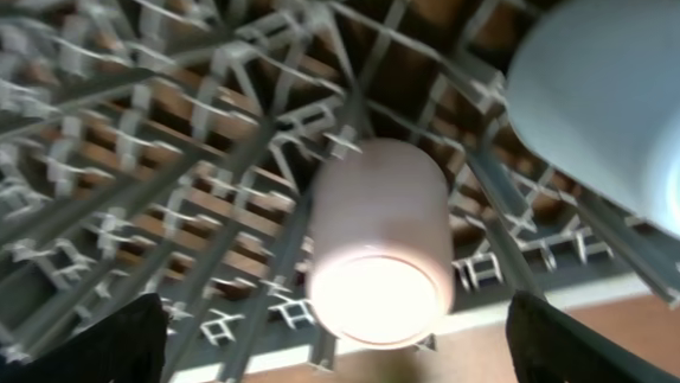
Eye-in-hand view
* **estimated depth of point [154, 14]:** 7.8in
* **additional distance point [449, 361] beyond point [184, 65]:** 3.5in
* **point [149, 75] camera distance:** 8.4in
